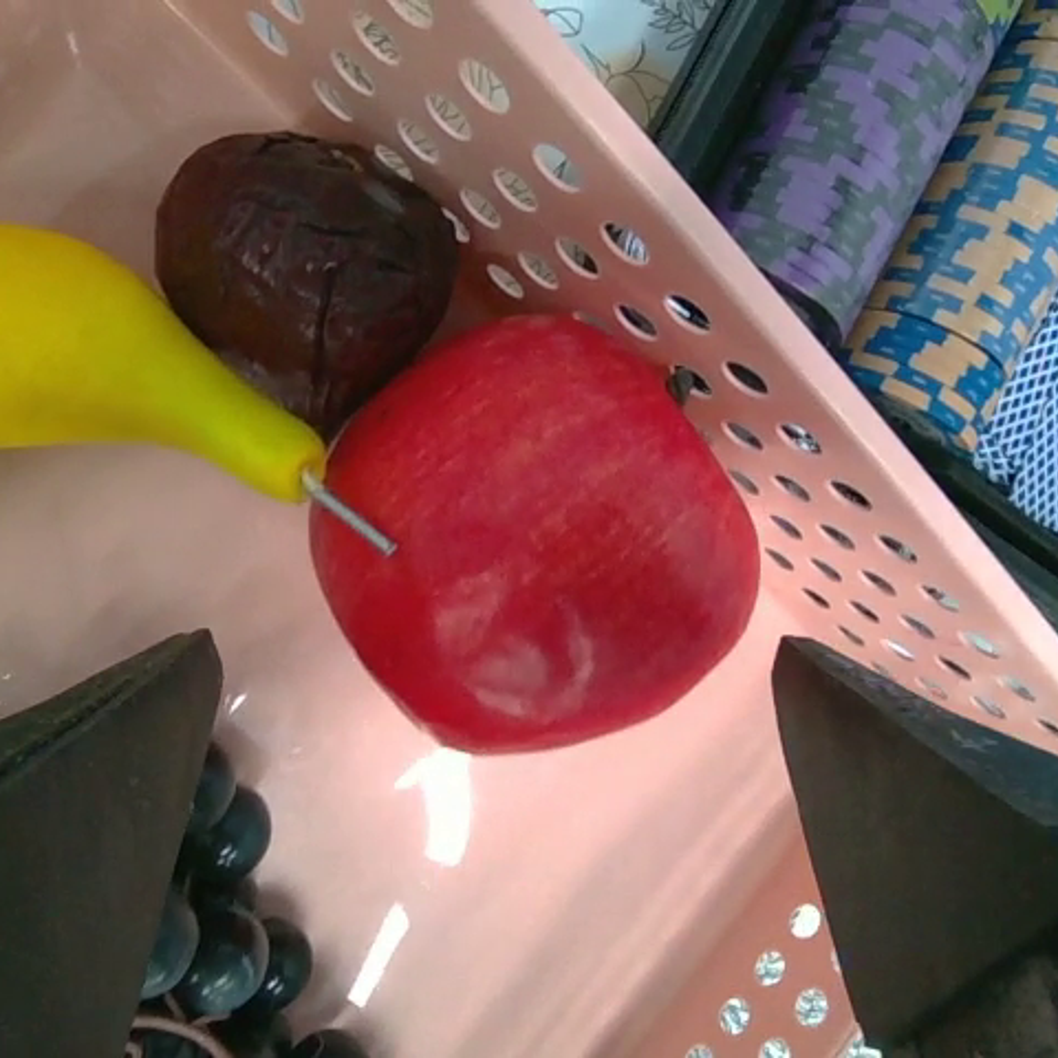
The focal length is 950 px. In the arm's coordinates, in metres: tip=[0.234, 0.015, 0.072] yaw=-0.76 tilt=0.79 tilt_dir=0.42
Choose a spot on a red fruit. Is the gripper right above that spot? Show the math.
Red fruit: at (556, 605)
Spot straight below the gripper: (481, 650)
Gap right in the picture: about 0.012 m
Gap up in the picture: about 0.007 m
Picture right, in the arm's axes = (cos(yaw), sin(yaw)) = (cos(-0.76), sin(-0.76)) = (0.725, -0.689)
Picture up, in the arm's axes = (-sin(yaw), cos(yaw)) = (0.689, 0.725)
Move = gap right * picture right + gap up * picture up = 0.012 * (0.725, -0.689) + 0.007 * (0.689, 0.725) = (0.014, -0.003) m
Goal = tip + move = (0.234, 0.015) + (0.014, -0.003) = (0.248, 0.012) m
Length of the move = sqrt(0.014^2 + (-0.003)^2) = 0.014 m
Lined up (within 0.02 m)? 0.014 < 0.02, so yes
